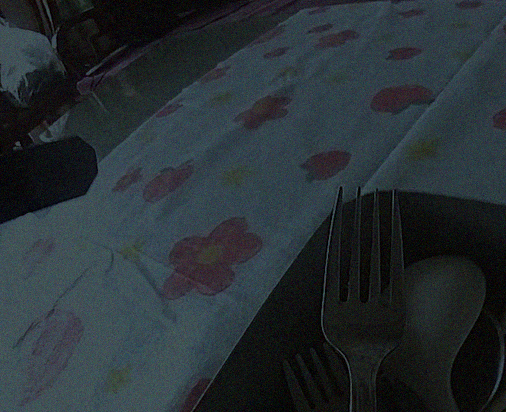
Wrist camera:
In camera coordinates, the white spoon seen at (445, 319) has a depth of 15 cm.
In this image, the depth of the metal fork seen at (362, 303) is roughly 14 cm.
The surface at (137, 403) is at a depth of 23 cm.
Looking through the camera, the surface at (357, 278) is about 15 cm away.
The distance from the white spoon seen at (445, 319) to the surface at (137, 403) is 16 cm.
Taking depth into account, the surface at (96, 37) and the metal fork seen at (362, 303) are 175 cm apart.
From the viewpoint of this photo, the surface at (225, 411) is 15 cm away.
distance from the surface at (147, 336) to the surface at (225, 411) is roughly 12 cm
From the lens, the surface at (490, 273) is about 18 cm away.
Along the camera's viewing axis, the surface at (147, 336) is 26 cm out.
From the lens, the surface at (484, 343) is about 15 cm away.
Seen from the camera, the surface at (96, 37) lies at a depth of 163 cm.
